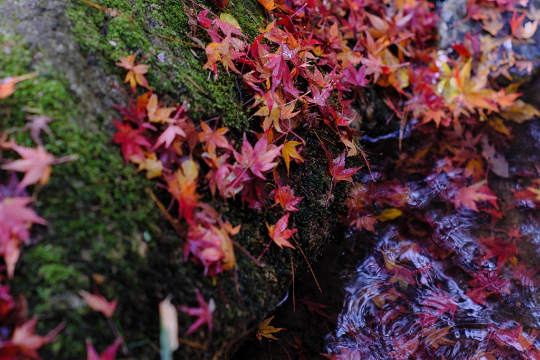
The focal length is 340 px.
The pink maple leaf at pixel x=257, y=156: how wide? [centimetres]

4.9 centimetres

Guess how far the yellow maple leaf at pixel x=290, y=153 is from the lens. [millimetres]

451 millimetres

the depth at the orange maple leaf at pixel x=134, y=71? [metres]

0.385 metres

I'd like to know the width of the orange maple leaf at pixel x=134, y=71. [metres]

0.040 metres

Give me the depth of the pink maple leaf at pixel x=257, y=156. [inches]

16.1 inches

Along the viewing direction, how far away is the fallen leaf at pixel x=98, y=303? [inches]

11.5 inches

